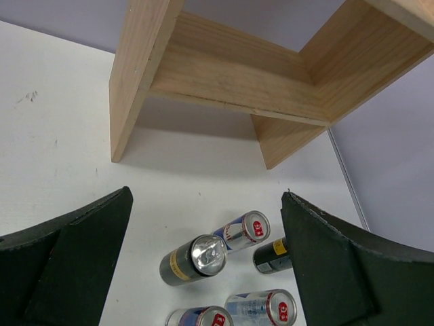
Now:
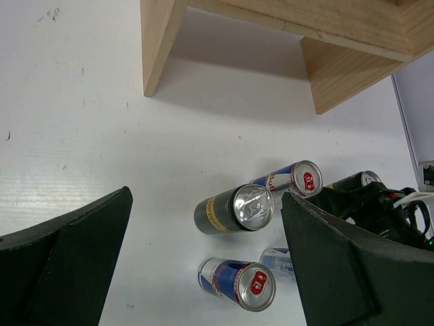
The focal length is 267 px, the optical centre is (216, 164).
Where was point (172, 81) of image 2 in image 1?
[137, 148]
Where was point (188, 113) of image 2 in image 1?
[152, 174]
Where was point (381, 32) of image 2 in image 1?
[303, 105]
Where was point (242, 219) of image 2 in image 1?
[200, 266]
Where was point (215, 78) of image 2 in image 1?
[176, 143]
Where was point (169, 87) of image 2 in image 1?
[134, 153]
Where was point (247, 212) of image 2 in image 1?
[204, 259]
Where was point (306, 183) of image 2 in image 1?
[256, 230]
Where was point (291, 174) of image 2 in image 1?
[242, 223]
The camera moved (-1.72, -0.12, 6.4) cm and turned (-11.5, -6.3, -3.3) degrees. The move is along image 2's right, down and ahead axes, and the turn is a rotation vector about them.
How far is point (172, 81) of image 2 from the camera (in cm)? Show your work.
In image 1: (137, 148)
Lens distortion: small
Corrected for the turn = (137, 148) rotated by (11.5, 6.3, 3.3) degrees = (169, 90)
Parallax in y = 90 - 81 = 9 px, too small to triangulate
Depth ≈ 47.7 cm
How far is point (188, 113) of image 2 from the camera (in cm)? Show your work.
In image 1: (152, 174)
Lens distortion: small
Corrected for the turn = (152, 174) rotated by (11.5, 6.3, 3.3) degrees = (183, 117)
Parallax in x = 183 - 188 = -5 px, too small to triangulate
Depth ≈ 47.3 cm
